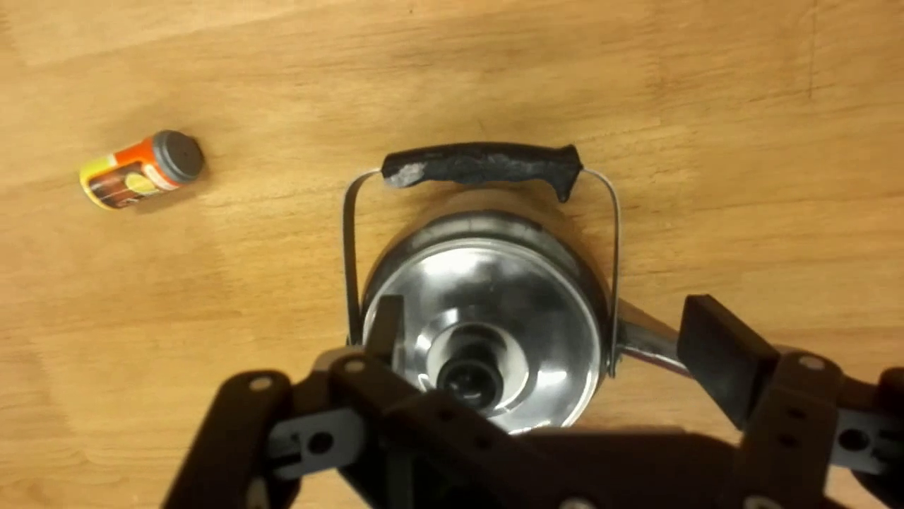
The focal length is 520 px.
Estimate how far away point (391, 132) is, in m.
0.261
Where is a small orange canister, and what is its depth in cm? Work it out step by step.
Position in the image: (158, 165)
Opposite edges: (87, 195), (198, 147)
Span in the image = sqrt((198 - 87)^2 + (195 - 147)^2) = 121 px
Physical span ≈ 5.9 cm
Depth = focal length * physical span / span in the image = 520 * 5.9 / 121 = 25.4 cm
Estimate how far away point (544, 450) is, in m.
0.085
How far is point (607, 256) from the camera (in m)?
0.265
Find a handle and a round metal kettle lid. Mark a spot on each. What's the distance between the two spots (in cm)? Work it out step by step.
Handle: pixel (466, 163), depth ≈ 19.4 cm
Round metal kettle lid: pixel (500, 343), depth ≈ 18.6 cm
Offset across the image ≈ 6.7 cm
Depth offset = 19.4 - 18.6 = 0.8 cm
Total distance = sqrt(offset across the image^2 + depth offset^2) = sqrt(6.7^2 + 0.8^2) = 6.7 cm
